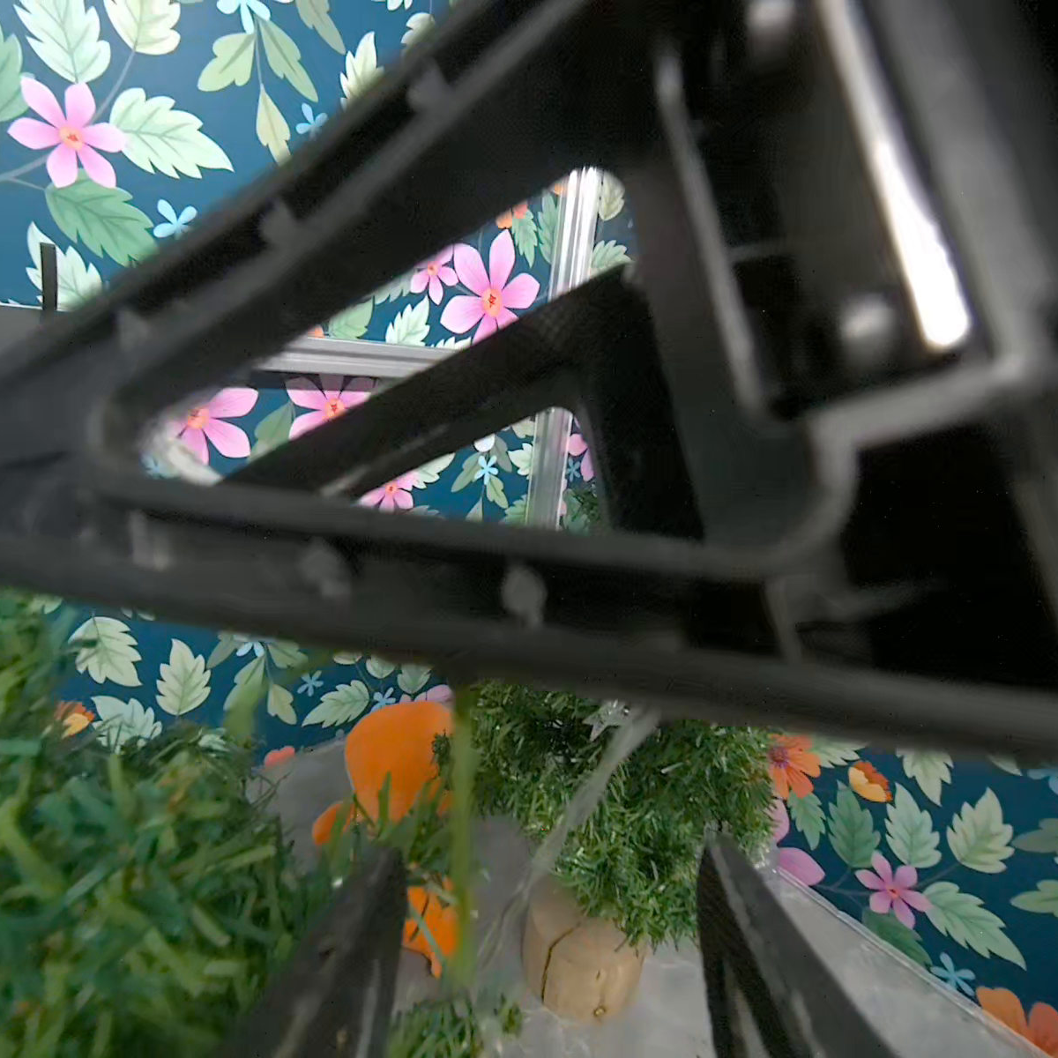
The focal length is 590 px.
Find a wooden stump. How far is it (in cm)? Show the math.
Location: (581, 957)
Edges: (525, 926), (629, 1001)
Size in pixels = √((629 - 525)² + (1001 - 926)²) = 128 px
True size ≈ 9.1 cm
Depth = focal length × true size / size in pixels = 590 × 9.1 / 128 = 41.9 cm
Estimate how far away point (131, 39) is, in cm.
40.3
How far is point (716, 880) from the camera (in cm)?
8.6
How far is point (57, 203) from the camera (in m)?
0.402
